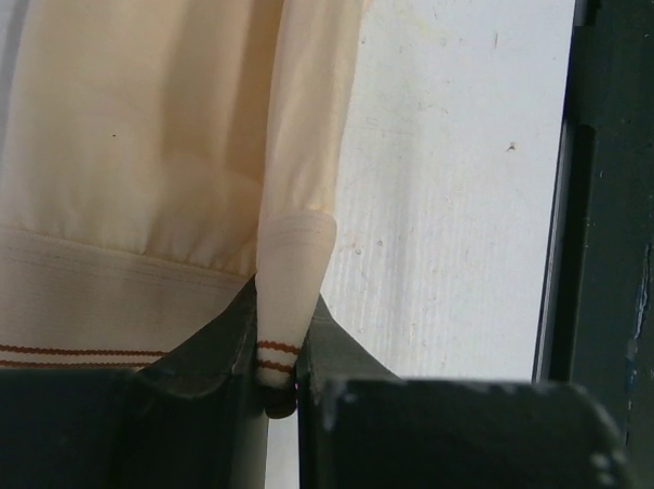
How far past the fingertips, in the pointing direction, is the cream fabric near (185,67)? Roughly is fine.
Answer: 2 in.
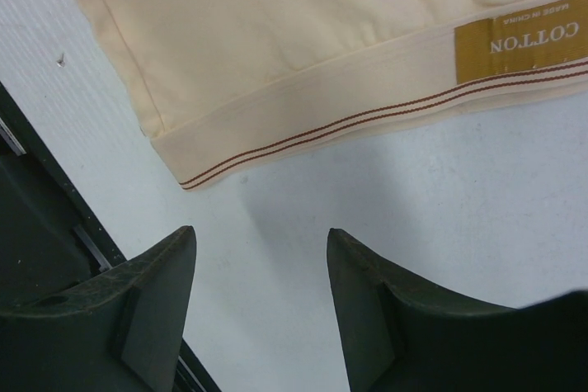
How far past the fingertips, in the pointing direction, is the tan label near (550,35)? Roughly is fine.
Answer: 2 in.
